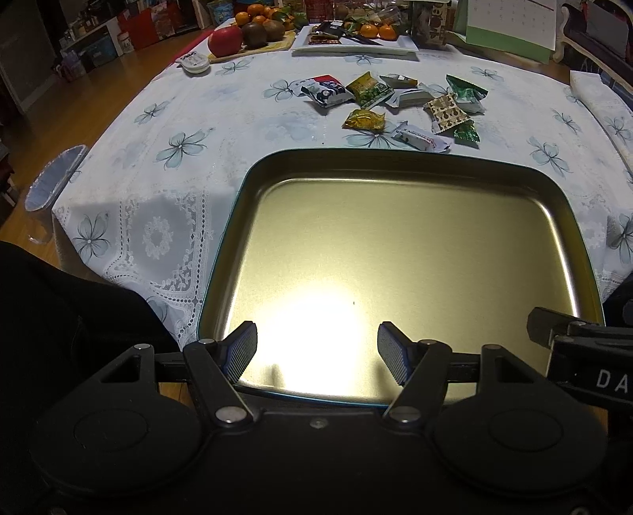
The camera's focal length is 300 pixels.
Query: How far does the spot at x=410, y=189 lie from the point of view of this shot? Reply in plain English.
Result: Somewhere near 26.2 cm.
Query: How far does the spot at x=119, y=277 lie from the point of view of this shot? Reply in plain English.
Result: Somewhere near 26.6 cm.
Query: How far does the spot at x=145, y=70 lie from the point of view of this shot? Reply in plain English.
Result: Somewhere near 152.3 cm.
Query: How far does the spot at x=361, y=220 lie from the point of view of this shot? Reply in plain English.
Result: Somewhere near 24.9 cm.
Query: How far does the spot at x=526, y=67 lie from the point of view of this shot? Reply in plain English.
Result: Somewhere near 46.0 cm.
